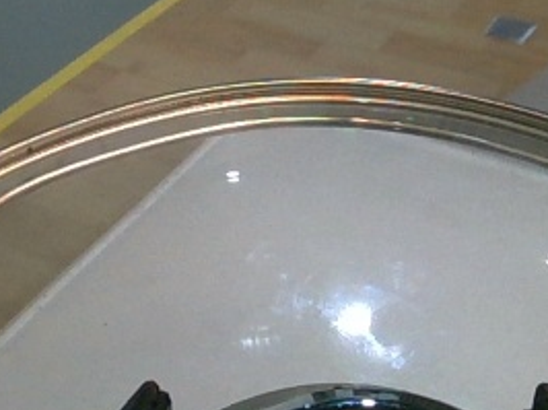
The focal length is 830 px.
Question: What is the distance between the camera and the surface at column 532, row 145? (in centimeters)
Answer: Depth: 18.5 cm.

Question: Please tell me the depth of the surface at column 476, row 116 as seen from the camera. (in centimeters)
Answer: That's 18.5 cm.

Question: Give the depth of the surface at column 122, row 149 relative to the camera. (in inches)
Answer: About 7.1 in.

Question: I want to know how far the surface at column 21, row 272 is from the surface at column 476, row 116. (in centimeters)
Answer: About 11.1 cm apart.

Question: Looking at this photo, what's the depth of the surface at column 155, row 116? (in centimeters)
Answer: The depth is 18.2 cm.

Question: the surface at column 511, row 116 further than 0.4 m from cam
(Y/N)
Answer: N

